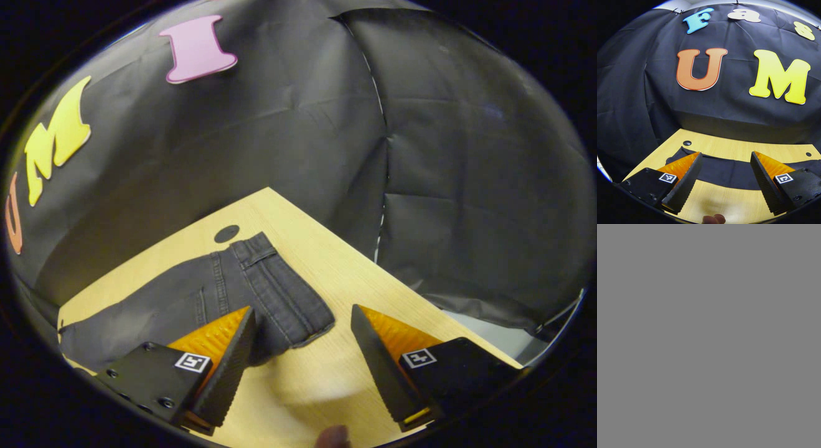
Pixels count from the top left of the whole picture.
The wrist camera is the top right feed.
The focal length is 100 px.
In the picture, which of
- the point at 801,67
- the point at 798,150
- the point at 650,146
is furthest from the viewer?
the point at 650,146

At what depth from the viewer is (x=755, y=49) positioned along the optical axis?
14.77 inches

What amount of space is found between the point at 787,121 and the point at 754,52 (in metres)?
0.481

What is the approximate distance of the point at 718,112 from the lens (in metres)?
0.573

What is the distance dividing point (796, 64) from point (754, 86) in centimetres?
29.6

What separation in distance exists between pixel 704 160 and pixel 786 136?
21.59 inches

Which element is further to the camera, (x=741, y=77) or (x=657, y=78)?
(x=657, y=78)

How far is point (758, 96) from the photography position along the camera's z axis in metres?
0.464

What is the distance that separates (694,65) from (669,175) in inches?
23.61

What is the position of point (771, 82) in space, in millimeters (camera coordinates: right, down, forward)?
(307, -174, 408)

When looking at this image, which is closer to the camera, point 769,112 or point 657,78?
point 769,112

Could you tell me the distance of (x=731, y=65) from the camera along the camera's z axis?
0.461 m

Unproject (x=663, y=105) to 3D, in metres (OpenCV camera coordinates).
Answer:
(-0.346, -0.054, 0.695)

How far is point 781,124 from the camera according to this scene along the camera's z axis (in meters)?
0.466

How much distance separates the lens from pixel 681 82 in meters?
0.589

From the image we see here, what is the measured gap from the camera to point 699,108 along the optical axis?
60.5 centimetres

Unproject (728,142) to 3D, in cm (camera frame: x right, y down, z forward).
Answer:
(12.3, 22.8, 61.3)

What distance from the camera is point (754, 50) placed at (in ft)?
1.249

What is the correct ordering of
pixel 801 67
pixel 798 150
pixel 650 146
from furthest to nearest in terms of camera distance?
pixel 650 146 > pixel 798 150 > pixel 801 67

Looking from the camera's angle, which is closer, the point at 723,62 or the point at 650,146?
the point at 723,62

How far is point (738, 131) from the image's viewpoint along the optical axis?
23.27 inches

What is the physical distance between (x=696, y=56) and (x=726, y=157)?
2.237ft

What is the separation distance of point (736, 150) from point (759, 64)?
55.8cm
